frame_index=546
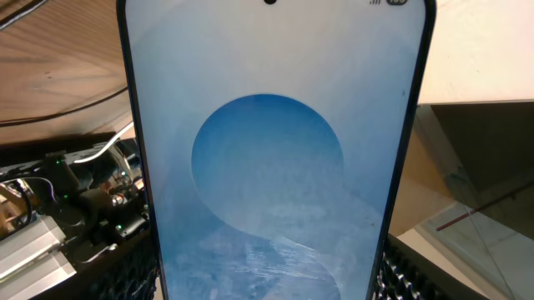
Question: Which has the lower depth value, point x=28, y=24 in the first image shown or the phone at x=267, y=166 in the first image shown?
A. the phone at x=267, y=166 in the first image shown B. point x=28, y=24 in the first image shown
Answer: A

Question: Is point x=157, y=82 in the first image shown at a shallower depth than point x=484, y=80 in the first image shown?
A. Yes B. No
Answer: A

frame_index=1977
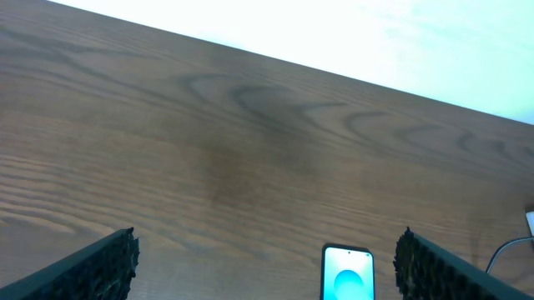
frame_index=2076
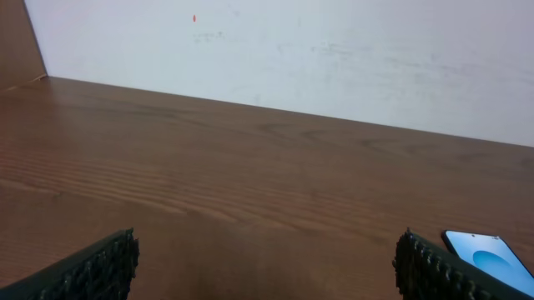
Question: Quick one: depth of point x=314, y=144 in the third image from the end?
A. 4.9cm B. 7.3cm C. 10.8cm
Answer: B

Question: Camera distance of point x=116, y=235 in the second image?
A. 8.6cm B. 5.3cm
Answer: A

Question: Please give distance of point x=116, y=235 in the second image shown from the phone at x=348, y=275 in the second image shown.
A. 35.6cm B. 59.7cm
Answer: A

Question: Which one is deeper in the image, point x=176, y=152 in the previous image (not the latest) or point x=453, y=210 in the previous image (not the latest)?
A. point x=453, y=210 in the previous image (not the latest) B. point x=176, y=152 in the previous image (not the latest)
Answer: A

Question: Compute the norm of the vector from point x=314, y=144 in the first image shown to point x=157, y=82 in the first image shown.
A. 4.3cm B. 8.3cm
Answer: A

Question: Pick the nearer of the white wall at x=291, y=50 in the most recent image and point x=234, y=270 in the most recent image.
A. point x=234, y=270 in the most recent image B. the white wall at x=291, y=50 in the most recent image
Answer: A

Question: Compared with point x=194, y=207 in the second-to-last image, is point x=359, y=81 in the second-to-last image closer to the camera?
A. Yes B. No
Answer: B

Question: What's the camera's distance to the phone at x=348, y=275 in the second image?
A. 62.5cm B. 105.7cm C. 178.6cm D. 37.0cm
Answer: D

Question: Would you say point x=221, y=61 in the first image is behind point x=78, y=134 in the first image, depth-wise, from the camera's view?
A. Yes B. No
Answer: B

